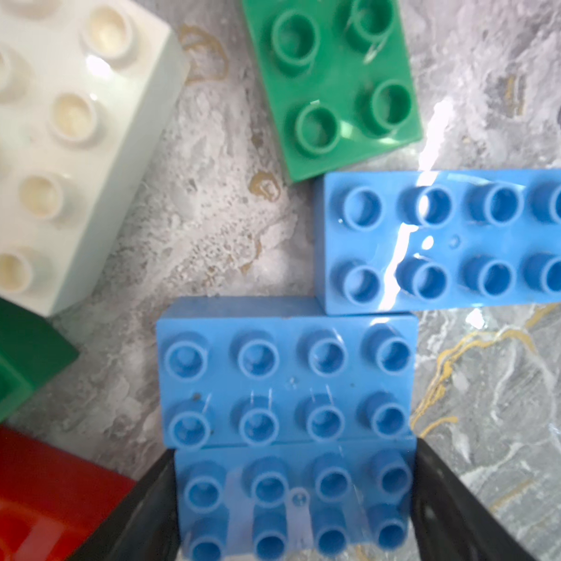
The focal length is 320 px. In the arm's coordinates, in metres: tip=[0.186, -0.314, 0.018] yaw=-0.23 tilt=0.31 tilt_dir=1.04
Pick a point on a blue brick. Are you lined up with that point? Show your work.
Blue brick: at (296, 501)
Going straight down, the gripper lands at: (299, 453)
Offset right in the picture ≈ -0.003 m
Offset up in the picture ≈ -0.002 m
Picture right, in the arm's axes = (cos(yaw), sin(yaw)) = (cos(-0.23), sin(-0.23)) = (0.974, -0.228)
Picture up, in the arm's axes = (-sin(yaw), cos(yaw)) = (0.228, 0.974)
Move = offset right × picture right + offset up × picture up = -0.003 × (0.974, -0.228) + (-0.002) × (0.228, 0.974) = (-0.003, -0.001) m
Goal = tip + move = (0.186, -0.314) + (-0.003, -0.001) = (0.183, -0.315) m
Distance to move = √((-0.003)² + (-0.001)²) = 0.003 m
Lined up (within 0.02 m)? 0.003 < 0.02, so yes
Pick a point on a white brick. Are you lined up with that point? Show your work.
White brick: at (39, 150)
Going straight down, the gripper lands at: (299, 453)
Offset right in the picture ≈ -0.053 m
Offset up in the picture ≈ 0.079 m
Picture right, in the arm's axes = (cos(yaw), sin(yaw)) = (cos(-0.23), sin(-0.23)) = (0.974, -0.228)
Picture up, in the arm's axes = (-sin(yaw), cos(yaw)) = (0.228, 0.974)
Move = offset right × picture right + offset up × picture up = -0.053 × (0.974, -0.228) + 0.079 × (0.228, 0.974) = (-0.034, 0.089) m
Goal = tip + move = (0.186, -0.314) + (-0.034, 0.089) = (0.152, -0.225) m
Distance to move = √((-0.034)² + 0.089²) = 0.095 m
Lined up (within 0.02 m)? 0.095 ≥ 0.02, so no
